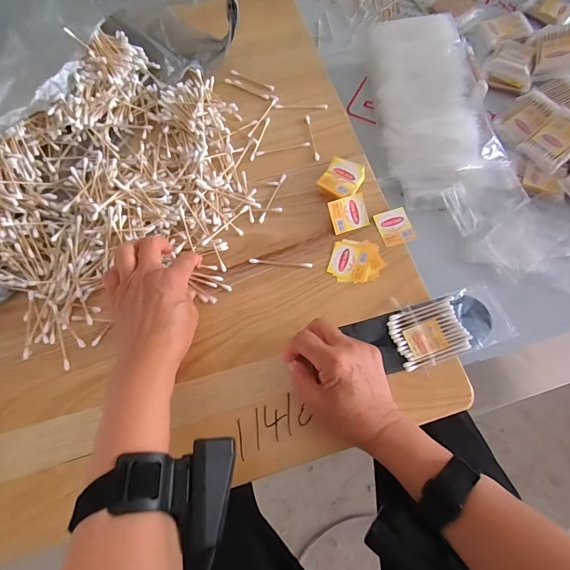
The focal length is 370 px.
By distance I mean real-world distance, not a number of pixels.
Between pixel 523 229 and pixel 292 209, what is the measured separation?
0.977ft

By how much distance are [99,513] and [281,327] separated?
220 millimetres

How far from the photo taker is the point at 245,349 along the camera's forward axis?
40.1 centimetres

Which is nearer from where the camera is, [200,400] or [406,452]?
[406,452]

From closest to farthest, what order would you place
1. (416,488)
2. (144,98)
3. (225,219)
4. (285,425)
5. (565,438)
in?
1. (416,488)
2. (285,425)
3. (225,219)
4. (144,98)
5. (565,438)

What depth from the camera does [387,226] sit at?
0.44 m

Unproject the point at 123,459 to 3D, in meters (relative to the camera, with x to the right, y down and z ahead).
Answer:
(-0.108, 0.118, 0.259)

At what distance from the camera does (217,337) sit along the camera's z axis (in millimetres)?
407

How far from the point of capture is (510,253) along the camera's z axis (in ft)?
1.52

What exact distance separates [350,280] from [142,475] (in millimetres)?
268

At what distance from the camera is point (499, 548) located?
0.25m

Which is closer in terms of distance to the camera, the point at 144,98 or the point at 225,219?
the point at 225,219

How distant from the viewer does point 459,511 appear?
272 millimetres

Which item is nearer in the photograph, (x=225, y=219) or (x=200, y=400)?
(x=200, y=400)

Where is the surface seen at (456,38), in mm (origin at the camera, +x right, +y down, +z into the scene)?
(242, -347, 501)

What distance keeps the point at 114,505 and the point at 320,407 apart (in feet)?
0.55

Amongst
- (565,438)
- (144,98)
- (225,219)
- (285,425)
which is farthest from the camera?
(565,438)

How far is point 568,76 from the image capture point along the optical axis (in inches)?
20.20

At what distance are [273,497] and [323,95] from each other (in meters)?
0.75

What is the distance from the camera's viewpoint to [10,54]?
42.7 cm

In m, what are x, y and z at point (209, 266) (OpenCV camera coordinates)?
(-0.086, -0.022, 0.428)

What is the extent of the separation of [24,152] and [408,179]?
1.588 feet

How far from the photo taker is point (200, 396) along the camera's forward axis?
38.7 cm
